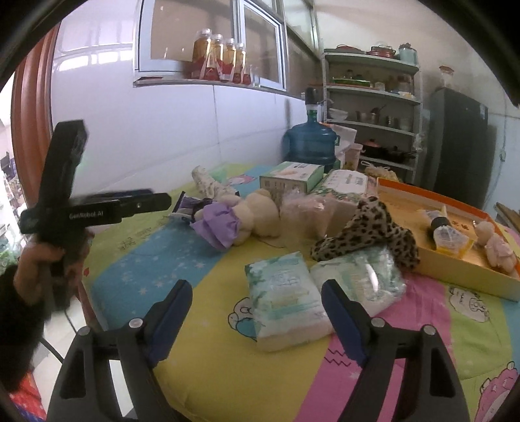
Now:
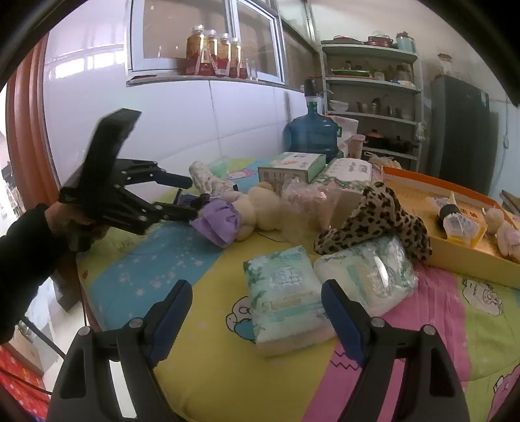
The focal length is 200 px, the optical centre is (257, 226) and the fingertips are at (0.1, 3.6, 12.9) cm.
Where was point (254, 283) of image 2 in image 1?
[255, 285]
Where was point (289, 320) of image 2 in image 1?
[287, 318]
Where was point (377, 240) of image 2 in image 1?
[368, 249]
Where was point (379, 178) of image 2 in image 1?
[374, 191]
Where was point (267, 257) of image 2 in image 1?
[267, 261]
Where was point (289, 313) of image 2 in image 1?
[287, 312]
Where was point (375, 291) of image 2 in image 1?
[366, 295]
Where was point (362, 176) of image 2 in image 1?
[358, 188]
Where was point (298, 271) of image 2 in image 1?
[296, 274]
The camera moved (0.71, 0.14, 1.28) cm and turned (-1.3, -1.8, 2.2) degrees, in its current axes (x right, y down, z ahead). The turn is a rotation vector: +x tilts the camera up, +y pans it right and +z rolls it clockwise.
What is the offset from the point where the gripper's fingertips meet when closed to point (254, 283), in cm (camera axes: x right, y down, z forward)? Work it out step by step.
Same point in image 1: (255, 285)
Lens distortion: small
Without the rotation = (255, 285) rotated by (1.3, 1.8, -2.2) degrees = (263, 280)
Disparity in x = 263 − 254 = 9 px, too small to triangulate
Depth by eye ≈ 13.8 cm
Right of the camera ≈ -0.2 cm
Down from the camera ≈ 4.1 cm
From the fingertips = (right, down, depth) − fingertips = (-0.2, 4.1, 13.8) − (0.1, 3.6, 12.9) = (-0.3, 0.5, 0.9) cm
Between the fingers? maybe
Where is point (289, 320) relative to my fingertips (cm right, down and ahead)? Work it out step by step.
Same point in image 1: (287, 318)
Lens distortion: small
Without the rotation = (287, 318) rotated by (1.3, 1.8, -2.2) degrees = (297, 312)
Disparity in x = 297 − 289 = 8 px, too small to triangulate
Depth by eye ≈ 10.9 cm
Right of the camera ≈ 1.9 cm
Down from the camera ≈ 5.6 cm
From the fingertips = (right, down, depth) − fingertips = (1.9, 5.6, 10.9) − (0.1, 3.6, 12.9) = (1.8, 2.0, -2.0) cm
Between the fingers? maybe
